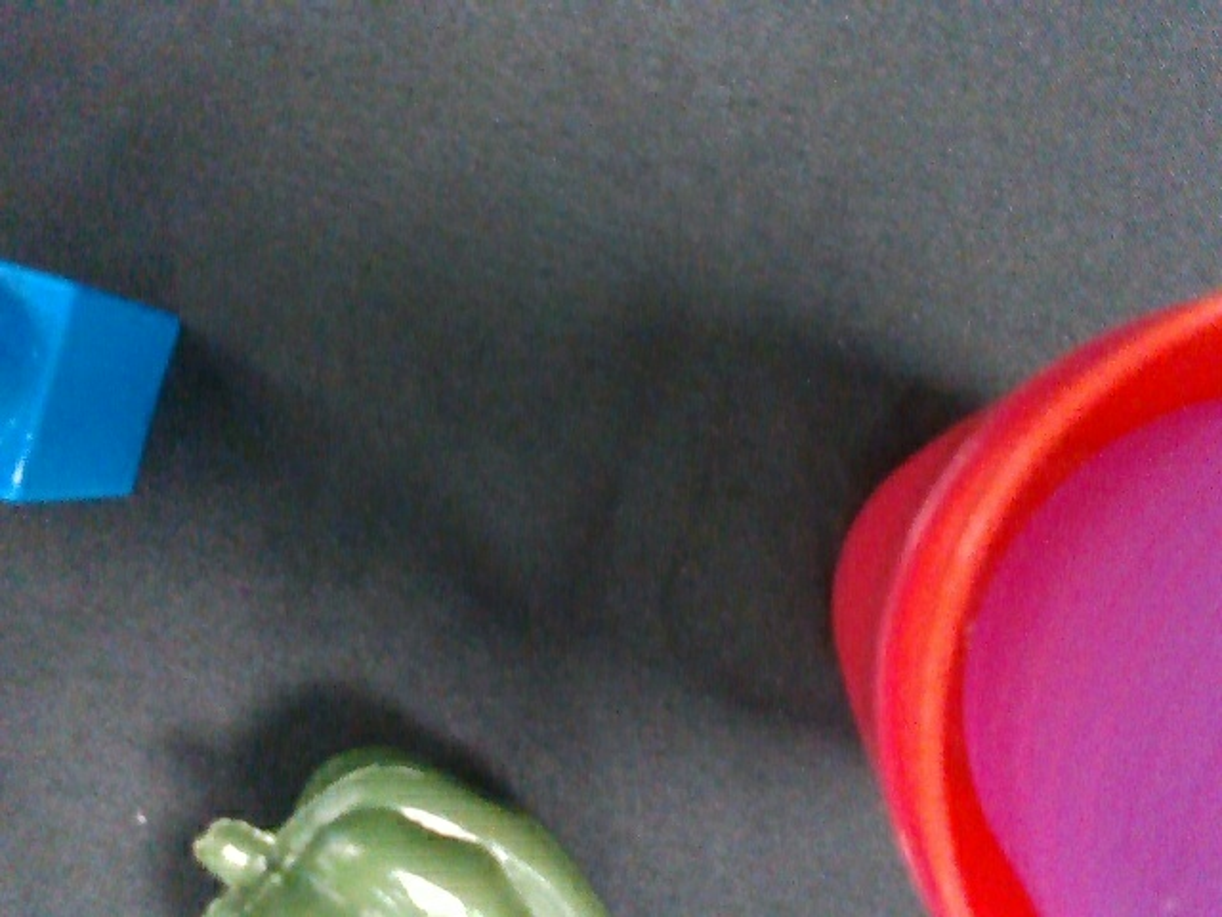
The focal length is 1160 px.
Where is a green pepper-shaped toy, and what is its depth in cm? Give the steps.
Position in the image: (388, 839)
Endpoints: (205, 832), (547, 832)
Size in the image = 547 - 205 = 342 px
Physical size: about 4.8 cm
Depth = focal length * physical size / size in the image = 1160 * 4.8 / 342 = 16.3 cm
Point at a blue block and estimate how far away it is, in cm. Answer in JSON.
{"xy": [86, 352], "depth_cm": 16.8}
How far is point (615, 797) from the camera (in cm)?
19.3
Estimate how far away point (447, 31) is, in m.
0.195
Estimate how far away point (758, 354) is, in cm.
19.3
